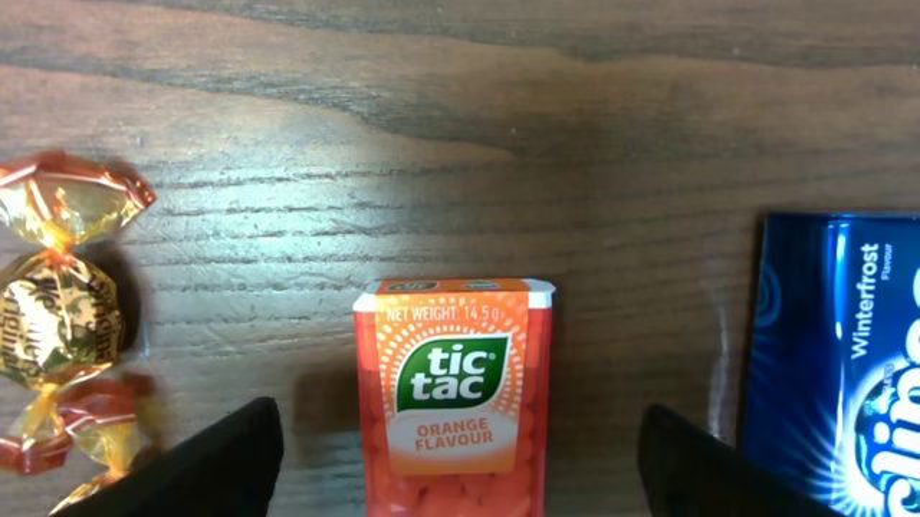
Q1. To stop the blue gum pack near (841, 361) from being pushed sideways into the gold-wrapped candy near (58, 316), which side of the blue gum pack near (841, 361) should a stopper go on, left or right, as the camera sees it?
A1. left

Q2. Would at least one of these be false in the camera view: 'the blue gum pack near (841, 361) is left of the gripper', 'the gripper is right of the blue gum pack near (841, 361)'?
A2. yes

